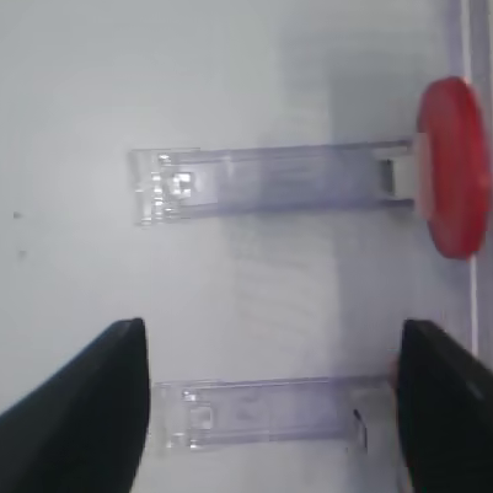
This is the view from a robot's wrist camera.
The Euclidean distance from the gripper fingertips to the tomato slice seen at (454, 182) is 15.6 centimeters.
